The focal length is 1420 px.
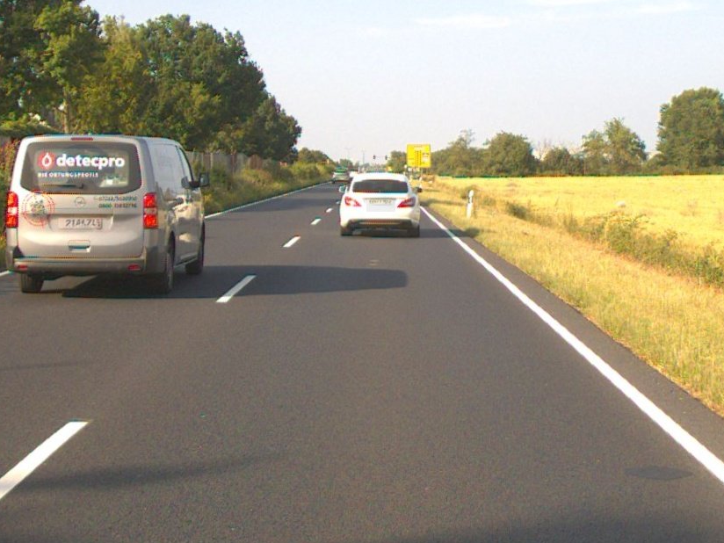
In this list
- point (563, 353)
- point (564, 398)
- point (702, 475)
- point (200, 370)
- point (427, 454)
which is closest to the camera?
point (702, 475)

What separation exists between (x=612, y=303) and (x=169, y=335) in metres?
5.20

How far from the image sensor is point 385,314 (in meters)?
15.3

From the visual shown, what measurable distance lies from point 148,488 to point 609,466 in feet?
7.83

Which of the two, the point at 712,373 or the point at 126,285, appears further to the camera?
the point at 126,285

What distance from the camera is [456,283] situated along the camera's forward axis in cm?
1968

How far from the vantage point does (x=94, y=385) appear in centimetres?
1042

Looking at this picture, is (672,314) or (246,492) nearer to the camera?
(246,492)

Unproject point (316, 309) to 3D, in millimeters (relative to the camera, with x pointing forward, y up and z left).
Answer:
(15934, -401, 505)

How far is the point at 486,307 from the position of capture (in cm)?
1624

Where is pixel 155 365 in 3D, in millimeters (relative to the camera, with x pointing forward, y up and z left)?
(11419, -707, 1631)

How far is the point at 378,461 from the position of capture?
7.68 metres

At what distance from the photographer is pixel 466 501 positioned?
22.3 feet

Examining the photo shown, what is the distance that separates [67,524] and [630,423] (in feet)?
12.6

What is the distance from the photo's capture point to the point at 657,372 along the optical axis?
11.1 meters

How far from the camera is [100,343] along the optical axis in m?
12.9

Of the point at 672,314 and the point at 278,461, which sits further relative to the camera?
the point at 672,314

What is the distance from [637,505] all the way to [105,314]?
9721 millimetres

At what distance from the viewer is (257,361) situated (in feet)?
38.6

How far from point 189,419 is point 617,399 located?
293 cm

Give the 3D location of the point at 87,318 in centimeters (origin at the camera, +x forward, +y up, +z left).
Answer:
(1513, -46, 288)

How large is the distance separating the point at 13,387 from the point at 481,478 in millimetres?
4279

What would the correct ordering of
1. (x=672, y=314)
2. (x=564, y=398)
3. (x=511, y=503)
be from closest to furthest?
(x=511, y=503), (x=564, y=398), (x=672, y=314)
